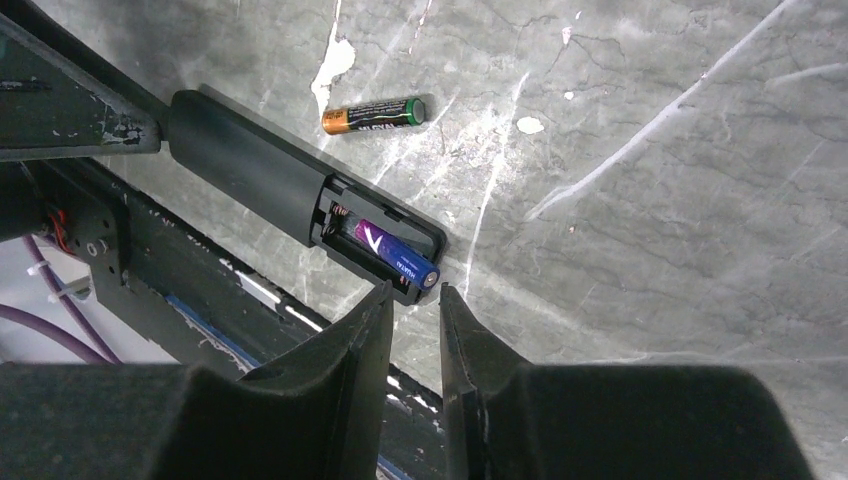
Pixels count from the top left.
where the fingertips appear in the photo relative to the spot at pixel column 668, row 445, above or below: above
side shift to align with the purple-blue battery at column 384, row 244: left by 13 millimeters
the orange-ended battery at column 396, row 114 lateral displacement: left by 7 millimeters
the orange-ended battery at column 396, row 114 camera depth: 154 millimeters
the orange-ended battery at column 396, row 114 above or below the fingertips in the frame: above
